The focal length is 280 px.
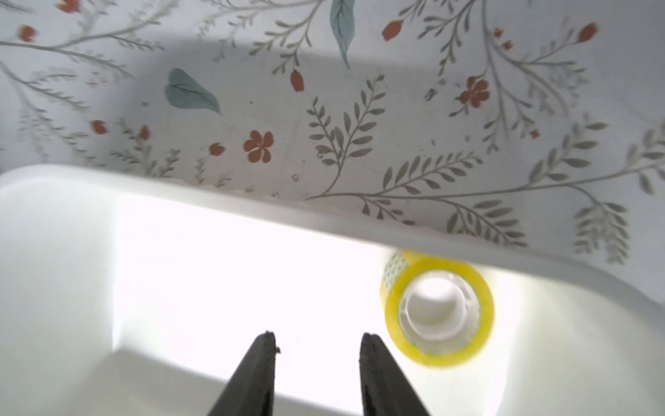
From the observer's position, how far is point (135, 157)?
5.68 inches

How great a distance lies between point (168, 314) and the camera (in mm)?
155

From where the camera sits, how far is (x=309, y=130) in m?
0.135

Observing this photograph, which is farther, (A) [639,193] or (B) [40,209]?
(A) [639,193]

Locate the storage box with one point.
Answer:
[64, 175]

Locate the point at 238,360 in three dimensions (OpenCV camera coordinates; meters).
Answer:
(-0.053, 0.078, 0.157)

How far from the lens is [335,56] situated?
0.129 m

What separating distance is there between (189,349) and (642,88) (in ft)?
0.821

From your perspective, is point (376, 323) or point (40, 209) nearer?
point (40, 209)

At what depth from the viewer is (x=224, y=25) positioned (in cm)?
12.9

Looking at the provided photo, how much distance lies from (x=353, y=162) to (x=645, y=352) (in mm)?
111

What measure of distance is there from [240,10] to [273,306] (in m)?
0.139

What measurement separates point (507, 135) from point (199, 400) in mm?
210

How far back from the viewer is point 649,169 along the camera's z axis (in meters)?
0.129

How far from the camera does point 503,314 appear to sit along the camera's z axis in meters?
0.143

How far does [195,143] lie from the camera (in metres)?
0.140

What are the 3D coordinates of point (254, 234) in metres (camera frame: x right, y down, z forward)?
(-0.041, 0.012, 0.143)

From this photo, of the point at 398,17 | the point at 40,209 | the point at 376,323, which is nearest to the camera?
the point at 40,209
